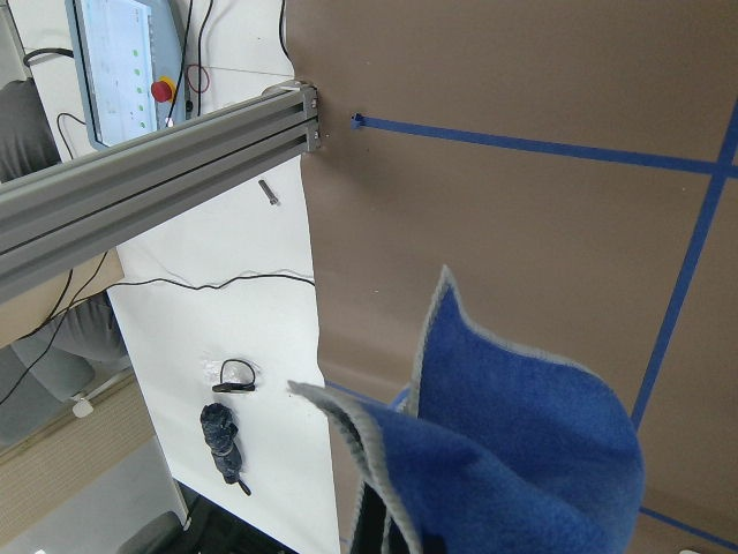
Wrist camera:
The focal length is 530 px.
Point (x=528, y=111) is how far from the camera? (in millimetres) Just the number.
455

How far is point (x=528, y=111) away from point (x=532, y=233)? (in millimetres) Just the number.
114

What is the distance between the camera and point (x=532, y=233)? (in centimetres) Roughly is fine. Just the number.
51

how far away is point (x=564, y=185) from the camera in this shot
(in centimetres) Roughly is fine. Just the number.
47

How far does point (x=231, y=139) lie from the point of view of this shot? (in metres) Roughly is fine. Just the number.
0.46

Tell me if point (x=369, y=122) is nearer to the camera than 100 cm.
Yep.

